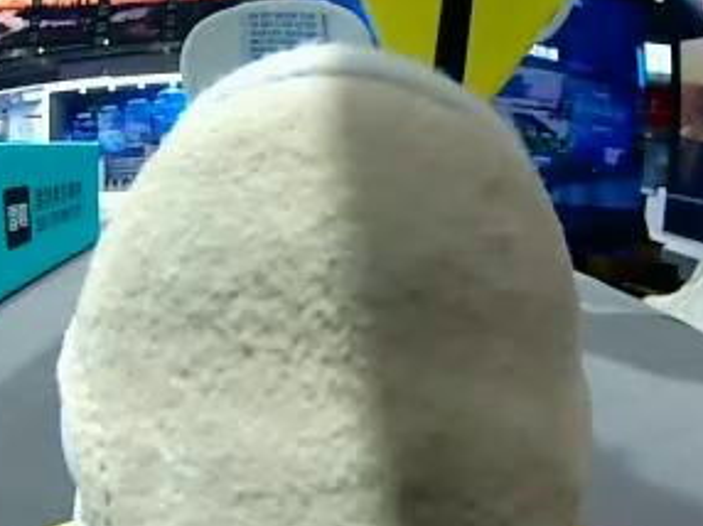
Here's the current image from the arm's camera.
> distance from camera to point (623, 70)? Roughly is fine. Don't use digits.
Two hundred sixty-five centimetres.
> What depth does the camera see point (608, 89) at? Roughly is fine. Don't use digits.
Two hundred sixty-five centimetres.
> Estimate how far point (687, 409) lies from point (623, 70) in the physical scene. Roughly is fine. Don't use digits.
Three hundred seven centimetres.
> With point (628, 512) as zero, what's the depth of point (3, 62)? Roughly is fine. Don't use digits.
Four hundred three centimetres.
> depth from camera for point (6, 89)
Roughly is fine. Don't use digits.
Four hundred twenty-six centimetres.
> Estimate depth: point (306, 249). Roughly is fine. Don't use digits.
Five centimetres.
